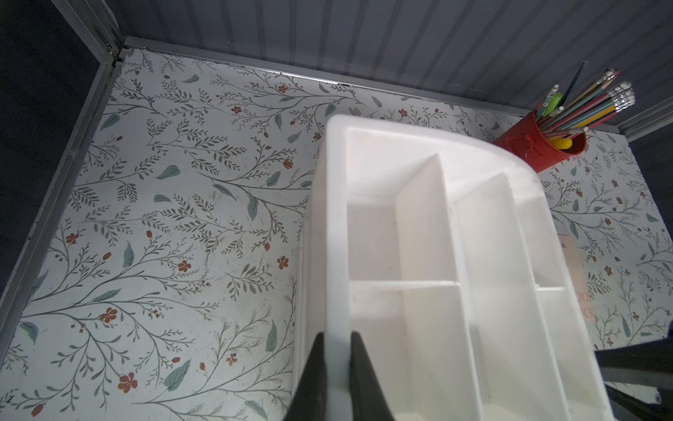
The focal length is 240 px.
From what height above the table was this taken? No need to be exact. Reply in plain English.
The lens's height over the table is 35 centimeters.

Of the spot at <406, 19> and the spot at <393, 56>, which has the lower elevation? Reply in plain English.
The one that's lower is the spot at <393, 56>.

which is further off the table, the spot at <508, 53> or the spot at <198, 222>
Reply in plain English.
The one that's higher is the spot at <508, 53>.

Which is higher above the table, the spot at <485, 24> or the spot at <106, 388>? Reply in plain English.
Of the spot at <485, 24> and the spot at <106, 388>, the spot at <485, 24> is higher.

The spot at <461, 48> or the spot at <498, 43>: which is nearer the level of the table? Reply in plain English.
The one that's lower is the spot at <461, 48>.

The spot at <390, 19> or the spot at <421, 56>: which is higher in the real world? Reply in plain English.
Of the spot at <390, 19> and the spot at <421, 56>, the spot at <390, 19> is higher.

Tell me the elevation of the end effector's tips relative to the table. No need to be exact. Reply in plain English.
The fingertips are 25 centimeters off the table.

